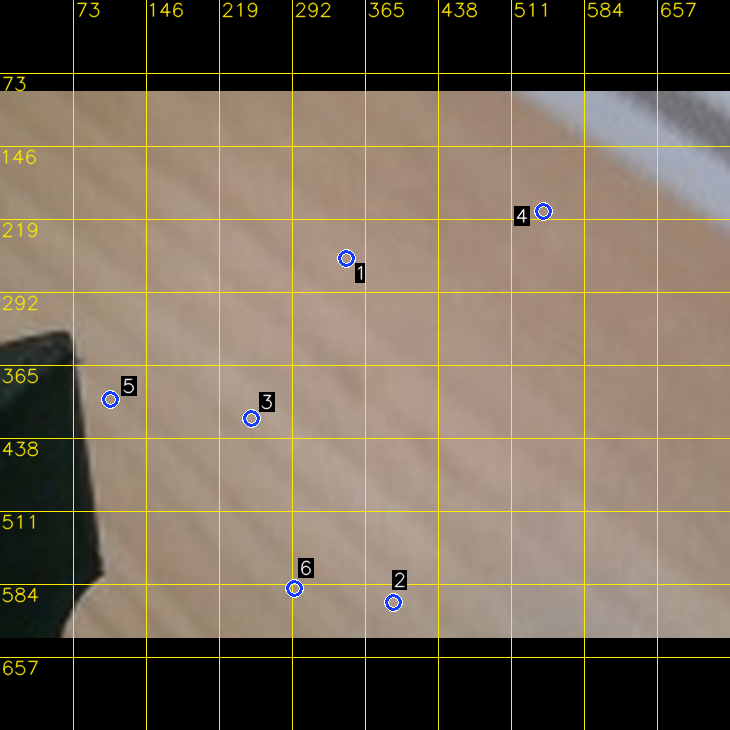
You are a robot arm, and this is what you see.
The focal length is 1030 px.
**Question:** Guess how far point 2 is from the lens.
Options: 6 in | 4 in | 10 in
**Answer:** 6 in

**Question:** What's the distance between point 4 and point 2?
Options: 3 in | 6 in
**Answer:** 3 in

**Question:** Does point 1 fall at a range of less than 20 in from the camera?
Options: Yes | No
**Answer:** Yes

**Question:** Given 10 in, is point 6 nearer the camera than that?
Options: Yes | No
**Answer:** Yes

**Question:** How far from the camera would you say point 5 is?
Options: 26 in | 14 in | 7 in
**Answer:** 7 in

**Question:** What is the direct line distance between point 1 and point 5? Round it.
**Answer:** 2 in

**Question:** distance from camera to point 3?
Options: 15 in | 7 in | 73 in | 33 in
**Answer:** 7 in

